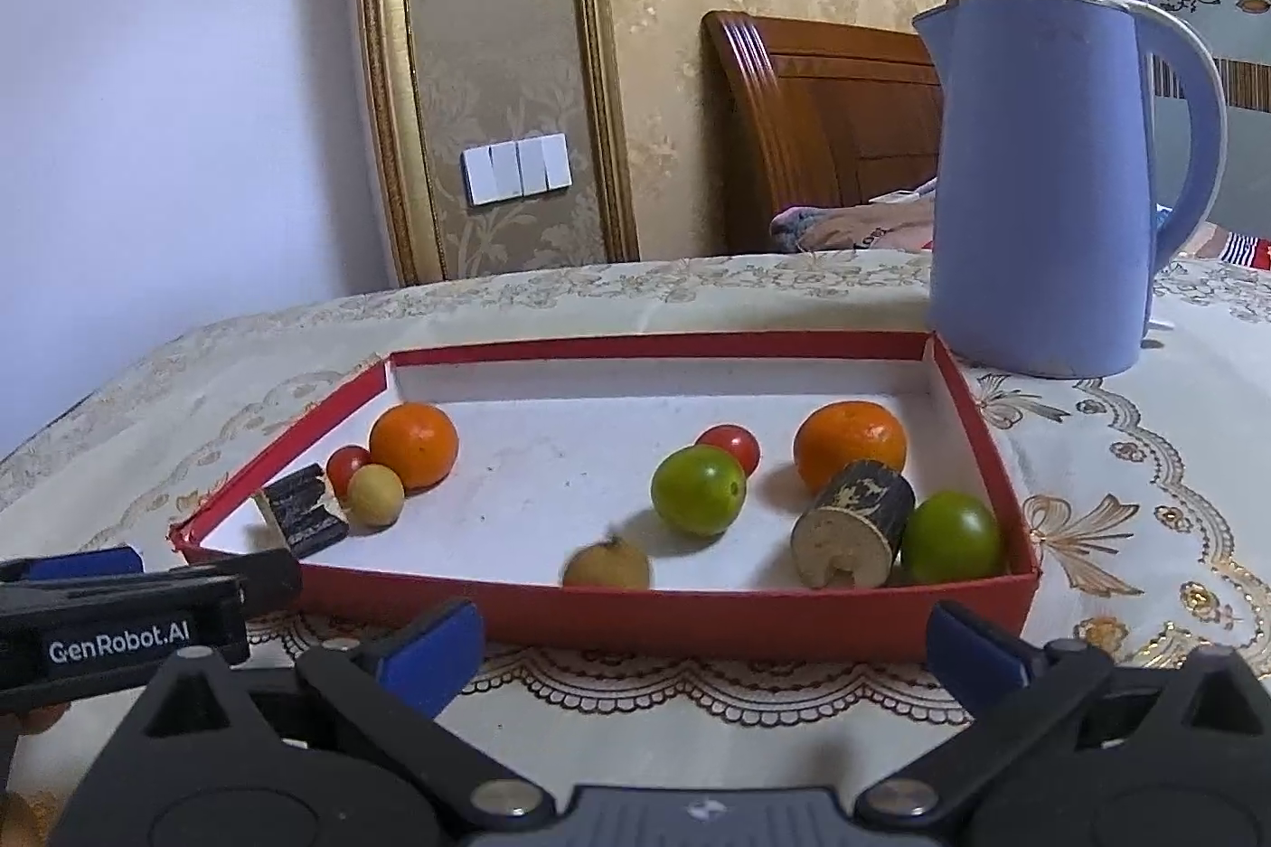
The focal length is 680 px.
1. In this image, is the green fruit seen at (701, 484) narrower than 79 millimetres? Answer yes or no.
yes
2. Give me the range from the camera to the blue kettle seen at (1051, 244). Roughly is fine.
approximately 335 millimetres
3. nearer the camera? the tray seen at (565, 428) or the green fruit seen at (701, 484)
the green fruit
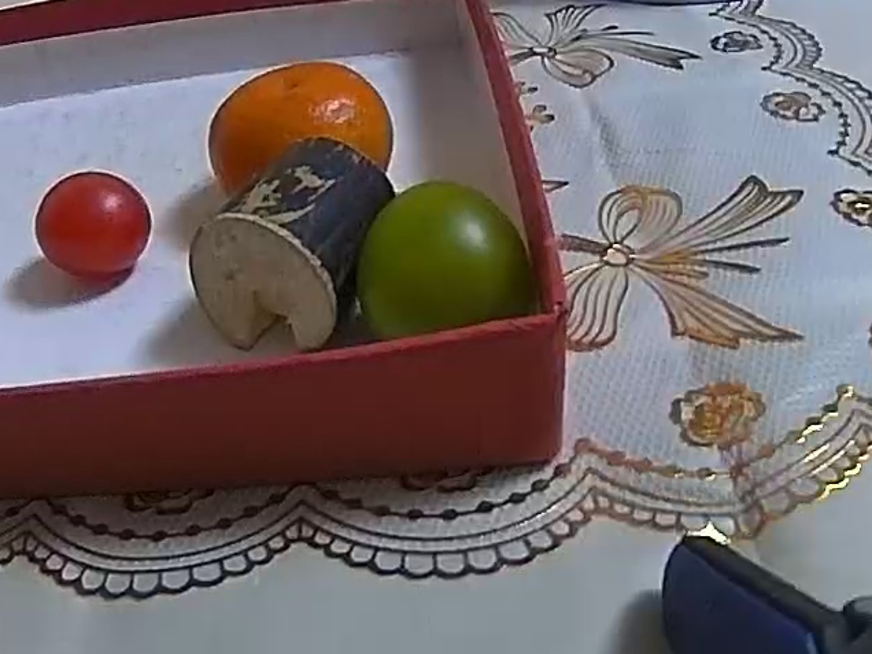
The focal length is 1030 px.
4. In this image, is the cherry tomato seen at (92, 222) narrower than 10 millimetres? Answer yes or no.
no
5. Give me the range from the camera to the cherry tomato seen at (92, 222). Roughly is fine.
approximately 234 millimetres
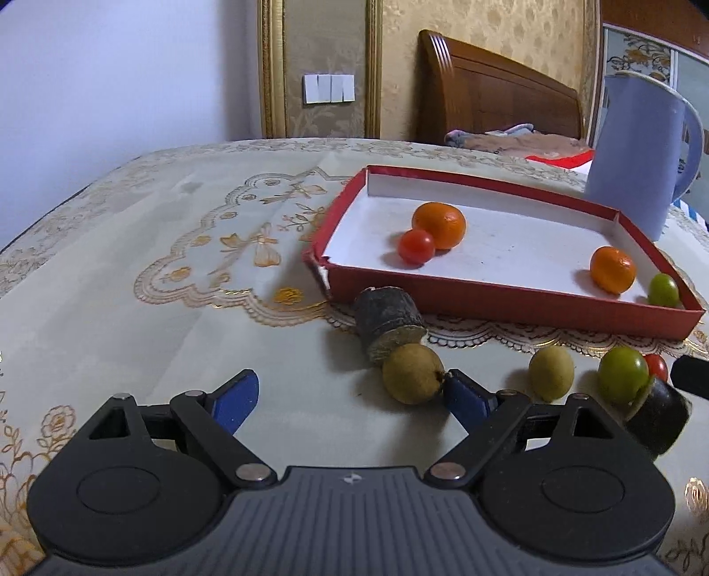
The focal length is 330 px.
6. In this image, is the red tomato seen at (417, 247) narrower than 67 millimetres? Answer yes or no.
yes
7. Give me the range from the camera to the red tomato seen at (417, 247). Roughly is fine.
approximately 235 millimetres
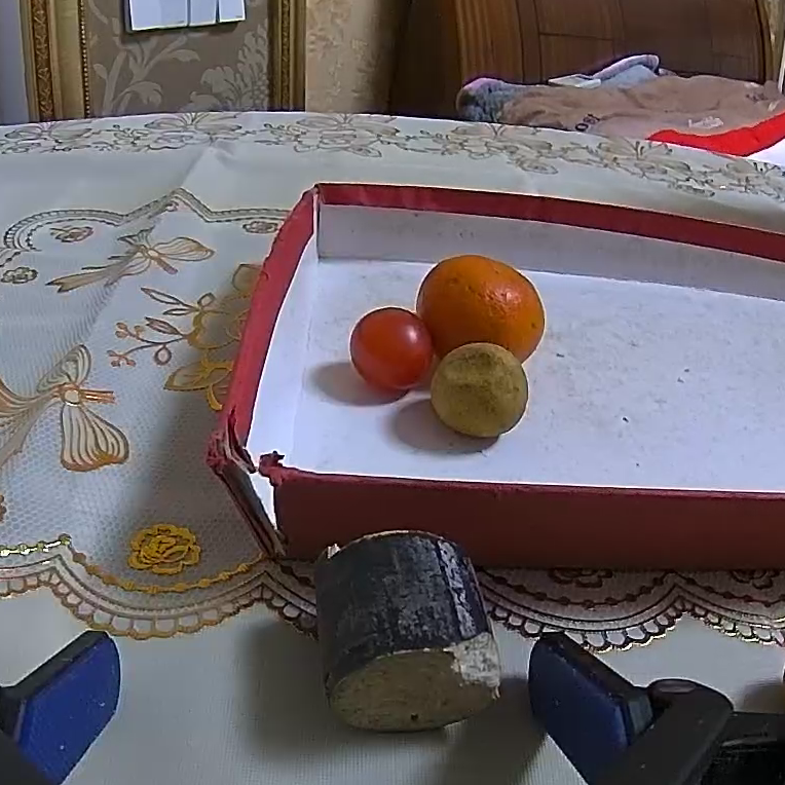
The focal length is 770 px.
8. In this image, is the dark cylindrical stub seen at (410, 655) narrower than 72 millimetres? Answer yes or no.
yes
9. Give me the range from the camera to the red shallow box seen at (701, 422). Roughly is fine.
approximately 243 millimetres
